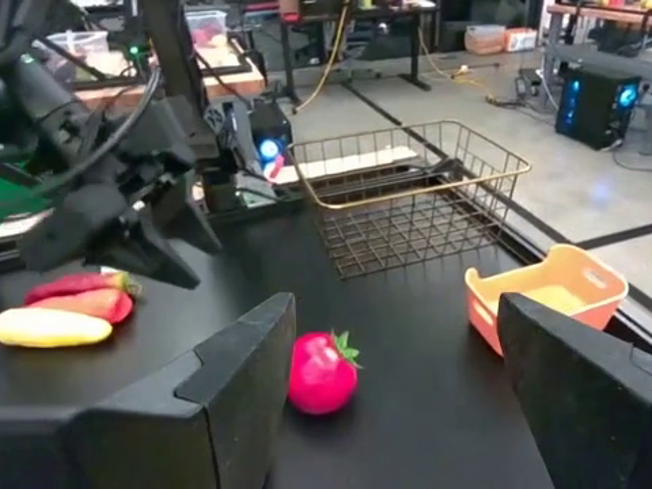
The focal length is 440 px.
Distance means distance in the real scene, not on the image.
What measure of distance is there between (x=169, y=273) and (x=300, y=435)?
0.590 feet

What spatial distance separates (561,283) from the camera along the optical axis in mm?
500

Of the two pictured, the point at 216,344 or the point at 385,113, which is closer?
the point at 216,344

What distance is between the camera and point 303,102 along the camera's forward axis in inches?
151.49

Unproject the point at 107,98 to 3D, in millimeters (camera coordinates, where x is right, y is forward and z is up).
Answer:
(-643, 1365, 435)

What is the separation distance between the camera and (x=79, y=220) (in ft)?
0.90

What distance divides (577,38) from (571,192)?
1825mm

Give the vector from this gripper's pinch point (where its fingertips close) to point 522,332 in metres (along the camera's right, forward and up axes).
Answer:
(0.021, -0.018, -0.001)

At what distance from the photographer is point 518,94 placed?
12.036 feet

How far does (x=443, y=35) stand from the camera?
4.60 m

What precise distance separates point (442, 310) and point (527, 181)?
234.8cm

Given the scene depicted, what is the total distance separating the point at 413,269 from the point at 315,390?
0.26 metres

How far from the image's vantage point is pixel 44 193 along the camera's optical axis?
0.28 m

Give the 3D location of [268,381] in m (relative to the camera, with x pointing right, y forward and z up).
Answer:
(-0.011, 0.085, -0.026)

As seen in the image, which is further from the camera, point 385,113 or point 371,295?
point 385,113

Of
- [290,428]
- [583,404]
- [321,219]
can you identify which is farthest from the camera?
[321,219]

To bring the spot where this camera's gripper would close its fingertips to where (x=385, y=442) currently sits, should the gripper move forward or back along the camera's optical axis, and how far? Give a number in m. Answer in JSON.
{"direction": "forward", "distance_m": 0.266}

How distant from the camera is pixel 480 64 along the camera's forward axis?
14.852 ft

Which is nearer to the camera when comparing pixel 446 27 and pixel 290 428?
pixel 290 428

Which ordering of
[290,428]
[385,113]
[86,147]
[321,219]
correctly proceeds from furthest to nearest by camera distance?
[385,113] > [321,219] > [290,428] > [86,147]

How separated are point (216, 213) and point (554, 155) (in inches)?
108.72

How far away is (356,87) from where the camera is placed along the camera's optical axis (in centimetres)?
441.2

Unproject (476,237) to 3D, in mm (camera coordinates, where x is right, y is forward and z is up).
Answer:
(220, 627, 11)

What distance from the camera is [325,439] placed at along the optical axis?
38.3cm

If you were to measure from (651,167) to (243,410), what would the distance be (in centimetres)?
327.9

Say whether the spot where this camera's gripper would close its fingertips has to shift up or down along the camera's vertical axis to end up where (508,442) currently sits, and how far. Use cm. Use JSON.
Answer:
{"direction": "down", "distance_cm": 15.0}

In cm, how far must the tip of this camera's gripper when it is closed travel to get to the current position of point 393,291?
44.2
